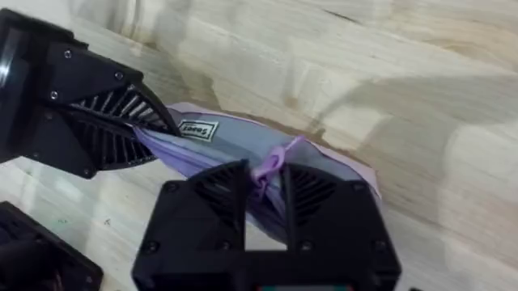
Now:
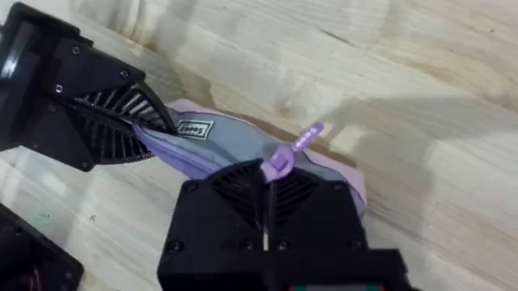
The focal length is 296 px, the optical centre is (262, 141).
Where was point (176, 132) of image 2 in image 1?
[178, 133]
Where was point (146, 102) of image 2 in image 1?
[144, 103]
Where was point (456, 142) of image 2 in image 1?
[486, 123]
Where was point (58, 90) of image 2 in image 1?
[53, 97]
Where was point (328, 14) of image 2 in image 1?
out of view
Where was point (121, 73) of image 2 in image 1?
[116, 74]
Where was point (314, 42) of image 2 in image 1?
[319, 24]
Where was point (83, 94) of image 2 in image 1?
[79, 99]
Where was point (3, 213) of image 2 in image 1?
[24, 221]
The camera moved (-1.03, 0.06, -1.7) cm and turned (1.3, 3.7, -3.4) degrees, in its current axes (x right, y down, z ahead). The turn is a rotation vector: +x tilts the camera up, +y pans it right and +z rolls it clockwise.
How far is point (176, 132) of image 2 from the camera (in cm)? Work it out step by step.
Match in image 1: (178, 133)
Lens distortion: small
Corrected for the turn = (178, 133) rotated by (-1.3, -3.7, 3.4) degrees = (157, 134)
Shift in x = 157 - 176 = -19 px
Pixels from centre = 157 - 262 = -105 px
Depth = (focal length * move right - pixels from centre * move ahead) / shift = (296 * (-1.03) - (-105) * (-1.7)) / (-19) = (-304.88 - 178.5) / (-19) = -483.38 / (-19) = 25.4 cm
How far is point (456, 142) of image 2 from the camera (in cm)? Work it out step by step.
Match in image 1: (486, 123)
Lens distortion: small
Corrected for the turn = (486, 123) rotated by (-1.3, -3.7, 3.4) degrees = (458, 143)
Shift in x = 458 - 456 = 2 px, too small to triangulate
Depth ≈ 26.0 cm
